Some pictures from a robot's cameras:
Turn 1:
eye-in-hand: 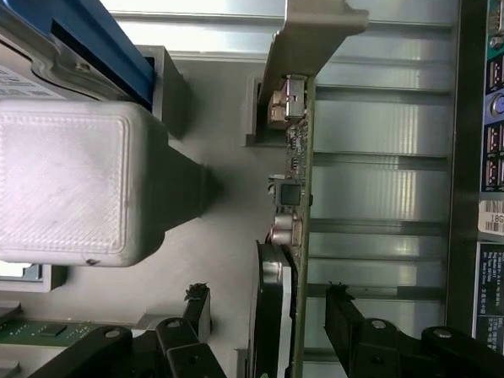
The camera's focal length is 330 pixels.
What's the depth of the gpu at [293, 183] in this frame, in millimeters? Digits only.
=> 124
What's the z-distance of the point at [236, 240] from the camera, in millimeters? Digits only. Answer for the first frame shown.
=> 194
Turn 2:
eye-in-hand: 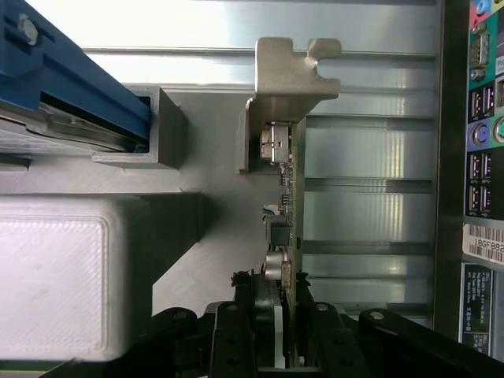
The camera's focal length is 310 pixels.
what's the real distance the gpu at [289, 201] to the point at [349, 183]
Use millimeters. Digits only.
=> 86
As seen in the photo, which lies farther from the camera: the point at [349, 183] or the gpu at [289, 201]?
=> point at [349, 183]
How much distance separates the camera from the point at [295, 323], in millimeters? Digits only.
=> 115
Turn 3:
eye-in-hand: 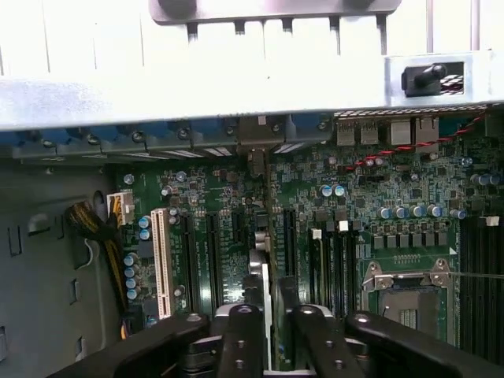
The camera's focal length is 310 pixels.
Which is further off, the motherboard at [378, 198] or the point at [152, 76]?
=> motherboard at [378, 198]
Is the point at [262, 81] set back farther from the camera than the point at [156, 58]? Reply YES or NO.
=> NO
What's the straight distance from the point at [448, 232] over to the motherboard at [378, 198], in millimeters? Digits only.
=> 65
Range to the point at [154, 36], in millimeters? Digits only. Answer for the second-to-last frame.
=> 194
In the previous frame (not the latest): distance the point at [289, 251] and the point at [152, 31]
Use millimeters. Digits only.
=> 163
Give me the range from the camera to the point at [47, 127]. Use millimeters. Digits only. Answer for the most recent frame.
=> 96
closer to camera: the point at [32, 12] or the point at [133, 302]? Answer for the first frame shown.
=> point at [32, 12]
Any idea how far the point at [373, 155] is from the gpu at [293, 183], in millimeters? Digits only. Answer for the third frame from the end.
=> 95
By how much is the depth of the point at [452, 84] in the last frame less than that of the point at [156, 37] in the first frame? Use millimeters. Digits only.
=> 104
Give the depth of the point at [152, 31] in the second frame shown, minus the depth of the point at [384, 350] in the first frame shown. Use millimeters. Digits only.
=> 109
